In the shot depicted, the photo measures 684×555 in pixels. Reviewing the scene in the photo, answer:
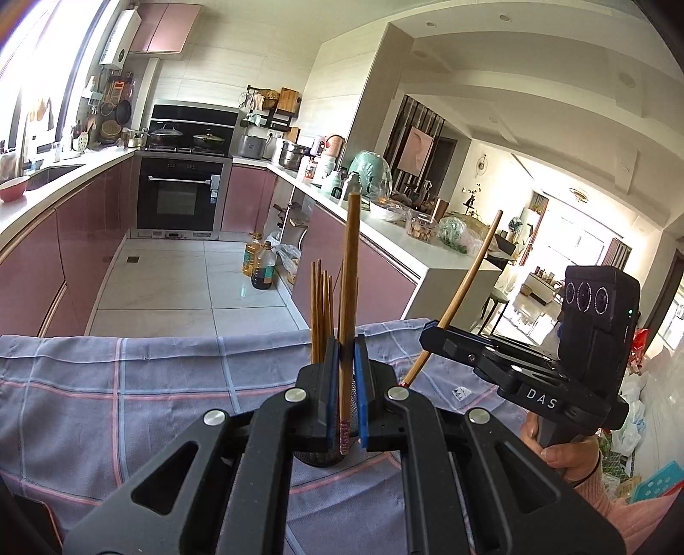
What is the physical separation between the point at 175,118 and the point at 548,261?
6.660 metres

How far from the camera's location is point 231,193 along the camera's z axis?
209.9cm

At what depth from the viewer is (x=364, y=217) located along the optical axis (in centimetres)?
110.4

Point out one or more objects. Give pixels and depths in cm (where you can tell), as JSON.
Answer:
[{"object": "metal mesh holder", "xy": [321, 458]}, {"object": "oven", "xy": [179, 197], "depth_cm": 186.1}, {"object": "blue checked cloth", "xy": [128, 384]}]

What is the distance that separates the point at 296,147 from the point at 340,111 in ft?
1.510

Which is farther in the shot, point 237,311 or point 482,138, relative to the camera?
point 482,138

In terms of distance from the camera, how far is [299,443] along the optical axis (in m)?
0.065

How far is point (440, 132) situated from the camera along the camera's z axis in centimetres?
362.2

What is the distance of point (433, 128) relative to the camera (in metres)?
3.494

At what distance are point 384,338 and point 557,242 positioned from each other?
20.383 ft

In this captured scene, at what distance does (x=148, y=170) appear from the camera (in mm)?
1580

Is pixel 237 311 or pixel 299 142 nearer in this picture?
pixel 237 311

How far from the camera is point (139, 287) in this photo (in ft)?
4.418

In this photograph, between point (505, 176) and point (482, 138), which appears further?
point (505, 176)

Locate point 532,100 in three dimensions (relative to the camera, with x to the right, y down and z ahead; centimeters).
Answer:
(166.6, -156.0, 147.1)

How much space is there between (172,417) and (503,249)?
2.935 m

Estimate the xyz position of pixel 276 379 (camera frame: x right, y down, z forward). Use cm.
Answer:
(-9.8, 15.0, 35.2)

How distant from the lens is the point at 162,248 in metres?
1.829
